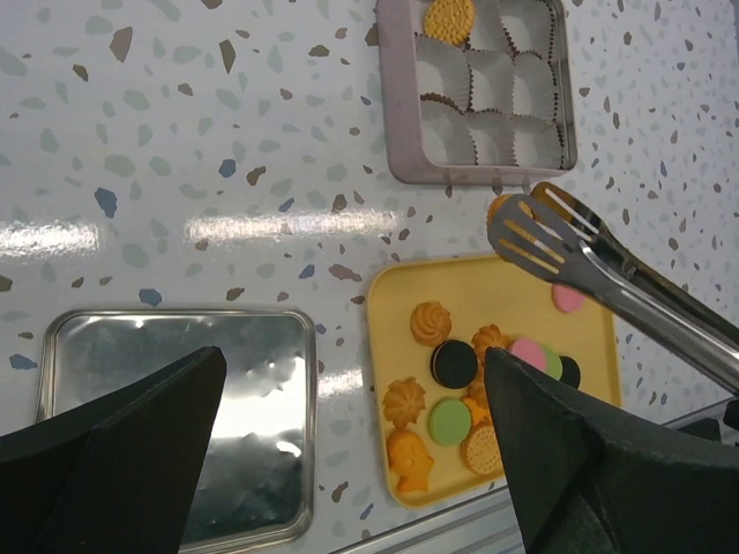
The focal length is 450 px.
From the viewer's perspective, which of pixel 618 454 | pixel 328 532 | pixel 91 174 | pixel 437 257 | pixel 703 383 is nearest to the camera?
pixel 618 454

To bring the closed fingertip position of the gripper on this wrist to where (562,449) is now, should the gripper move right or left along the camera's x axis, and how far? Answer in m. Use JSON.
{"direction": "right", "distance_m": 0.045}

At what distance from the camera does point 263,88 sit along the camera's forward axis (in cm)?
36.6

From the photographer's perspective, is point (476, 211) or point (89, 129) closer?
point (89, 129)

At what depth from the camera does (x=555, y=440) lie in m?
0.09

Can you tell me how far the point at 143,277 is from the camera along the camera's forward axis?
0.32 metres

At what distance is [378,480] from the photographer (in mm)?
397

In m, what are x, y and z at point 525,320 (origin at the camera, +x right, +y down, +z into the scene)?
(0.157, 0.042, 0.473)

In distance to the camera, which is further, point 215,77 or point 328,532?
point 328,532

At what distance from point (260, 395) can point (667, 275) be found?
53.5 centimetres

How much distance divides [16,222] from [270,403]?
0.705 feet

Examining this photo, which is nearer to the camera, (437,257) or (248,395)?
(248,395)

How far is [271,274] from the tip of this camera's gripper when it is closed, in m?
0.23

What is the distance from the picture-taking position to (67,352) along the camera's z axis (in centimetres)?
30.2

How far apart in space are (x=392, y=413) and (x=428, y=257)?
5.79 inches

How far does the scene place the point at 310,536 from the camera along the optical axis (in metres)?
0.37

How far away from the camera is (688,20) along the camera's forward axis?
0.62m

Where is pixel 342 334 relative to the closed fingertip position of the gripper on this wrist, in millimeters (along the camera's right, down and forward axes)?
(-22, 22, 240)

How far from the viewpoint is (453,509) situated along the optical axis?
1.409ft

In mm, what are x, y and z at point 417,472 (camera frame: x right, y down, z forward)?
(36, 169, 396)

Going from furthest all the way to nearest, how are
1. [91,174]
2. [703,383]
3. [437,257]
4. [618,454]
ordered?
[703,383] > [437,257] > [91,174] > [618,454]

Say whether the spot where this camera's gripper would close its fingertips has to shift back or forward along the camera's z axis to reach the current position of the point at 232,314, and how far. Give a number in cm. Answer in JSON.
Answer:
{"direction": "forward", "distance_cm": 20.0}

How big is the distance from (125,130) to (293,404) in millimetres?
242

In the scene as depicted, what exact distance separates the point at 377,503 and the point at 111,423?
0.36 metres

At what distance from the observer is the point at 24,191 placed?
29.6cm

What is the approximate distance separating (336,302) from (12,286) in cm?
22.6

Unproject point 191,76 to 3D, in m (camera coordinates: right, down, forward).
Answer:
(-0.143, -0.157, 0.343)
